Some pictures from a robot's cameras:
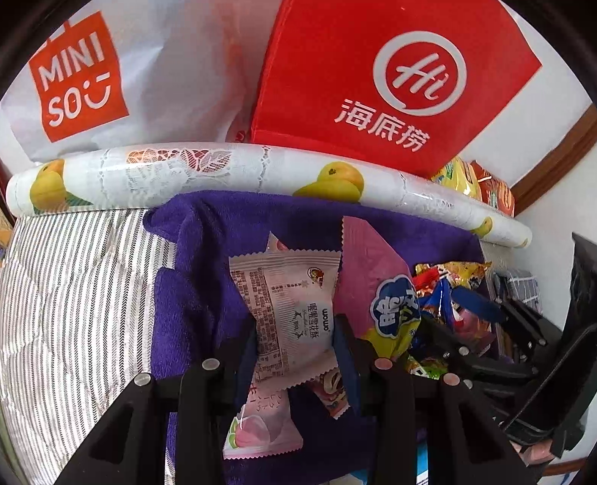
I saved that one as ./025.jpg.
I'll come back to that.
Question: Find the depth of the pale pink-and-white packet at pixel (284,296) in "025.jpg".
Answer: 0.10 m

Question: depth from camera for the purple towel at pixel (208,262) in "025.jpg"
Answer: 0.15 m

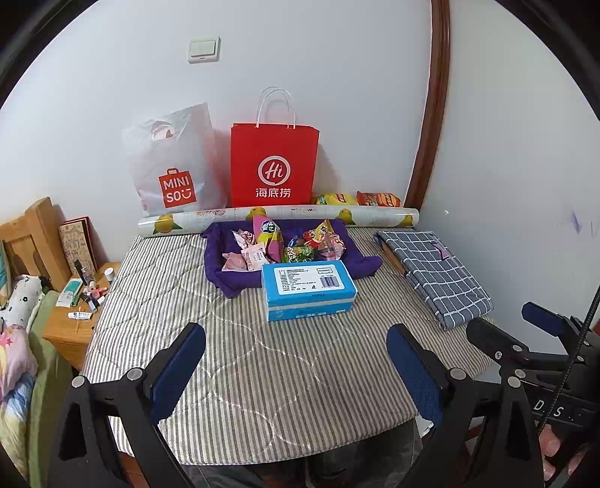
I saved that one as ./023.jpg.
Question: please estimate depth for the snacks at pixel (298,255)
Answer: 0.47 m

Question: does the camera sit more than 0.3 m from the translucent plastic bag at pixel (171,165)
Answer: yes

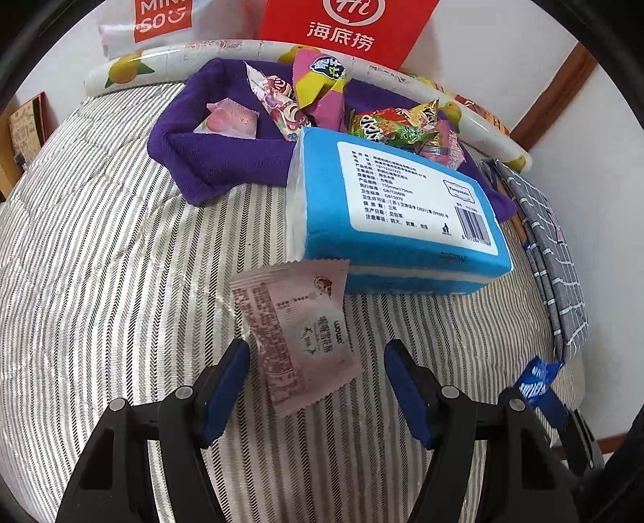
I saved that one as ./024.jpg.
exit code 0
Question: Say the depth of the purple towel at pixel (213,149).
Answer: 0.14 m

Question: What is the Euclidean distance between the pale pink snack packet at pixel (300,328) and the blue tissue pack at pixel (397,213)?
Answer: 0.07 m

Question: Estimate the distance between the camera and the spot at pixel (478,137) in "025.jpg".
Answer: 0.31 m

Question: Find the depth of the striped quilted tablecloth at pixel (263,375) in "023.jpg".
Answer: 0.31 m

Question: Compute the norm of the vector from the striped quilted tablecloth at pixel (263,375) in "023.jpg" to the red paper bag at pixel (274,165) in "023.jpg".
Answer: 0.49 m

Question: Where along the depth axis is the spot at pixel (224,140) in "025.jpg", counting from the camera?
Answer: 0.20 m

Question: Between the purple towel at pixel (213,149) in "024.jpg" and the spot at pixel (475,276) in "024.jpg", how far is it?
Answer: 0.20 m

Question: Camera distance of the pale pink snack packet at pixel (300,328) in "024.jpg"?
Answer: 0.10 m

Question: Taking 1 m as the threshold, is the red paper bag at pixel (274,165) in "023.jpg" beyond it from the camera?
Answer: no

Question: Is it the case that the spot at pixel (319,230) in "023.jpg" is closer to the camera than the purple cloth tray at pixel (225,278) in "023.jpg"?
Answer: no

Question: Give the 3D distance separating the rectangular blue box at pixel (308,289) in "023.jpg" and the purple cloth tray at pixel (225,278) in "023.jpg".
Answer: 0.16 m

